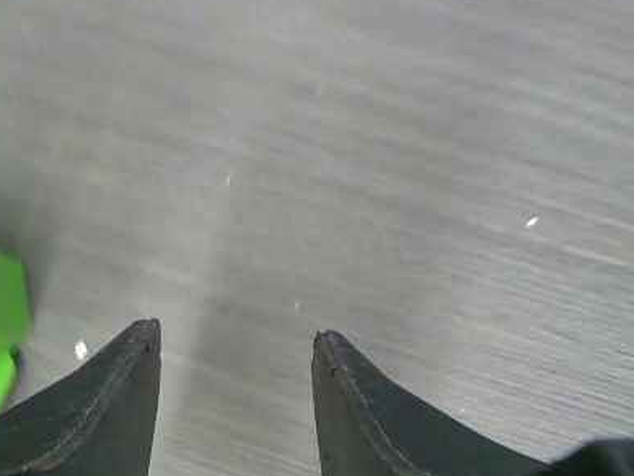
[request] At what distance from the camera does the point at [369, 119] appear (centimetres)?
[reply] It's roughly 24.3 cm from the lens.
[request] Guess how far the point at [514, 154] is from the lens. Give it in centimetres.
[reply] Roughly 24.5 cm from the viewpoint.
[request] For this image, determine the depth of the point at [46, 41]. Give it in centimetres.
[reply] It's about 24.0 cm away.
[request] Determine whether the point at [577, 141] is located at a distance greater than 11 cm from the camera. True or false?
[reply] true
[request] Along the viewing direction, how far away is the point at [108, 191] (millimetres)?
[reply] The camera is 234 mm from the point at [108, 191].
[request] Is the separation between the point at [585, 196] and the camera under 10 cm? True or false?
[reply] false
